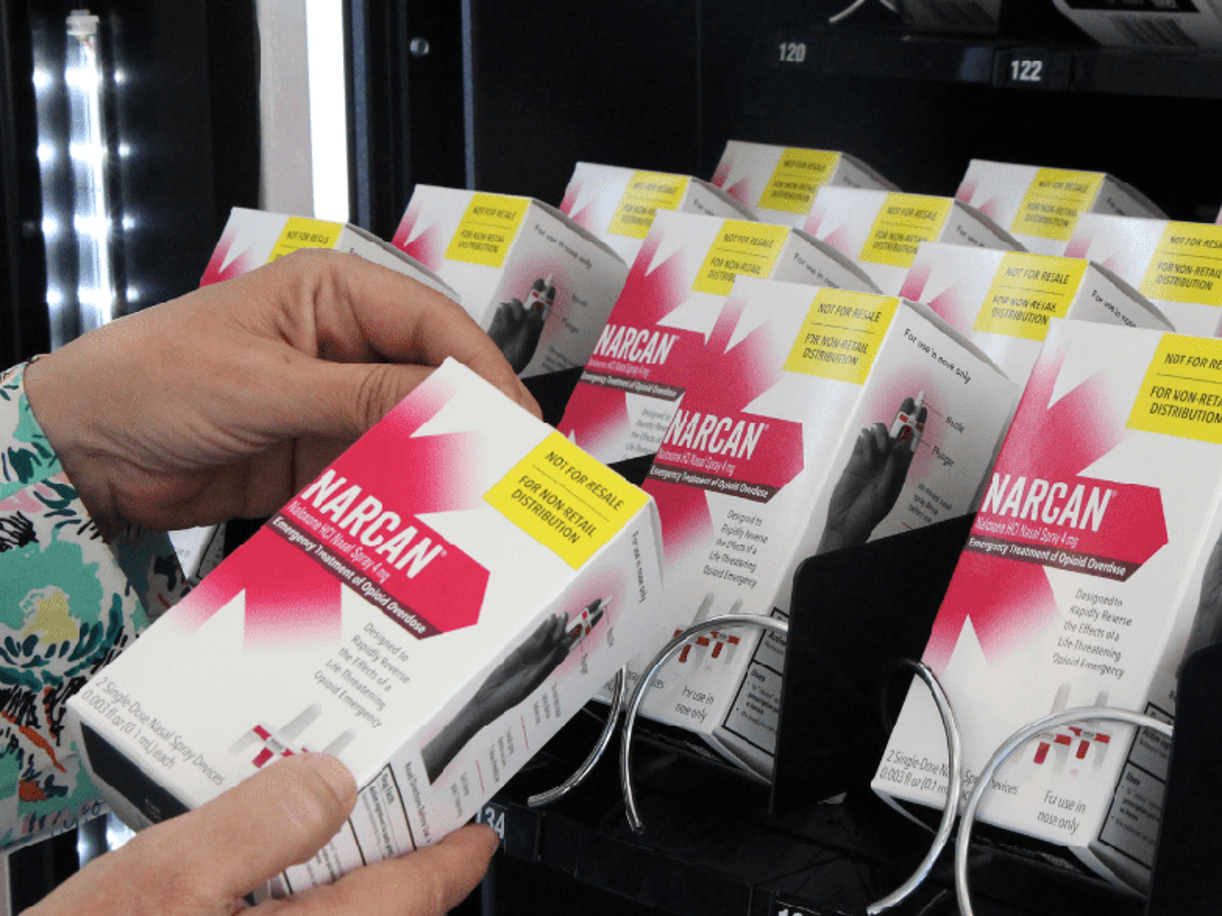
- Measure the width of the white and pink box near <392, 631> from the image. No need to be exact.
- 73 mm
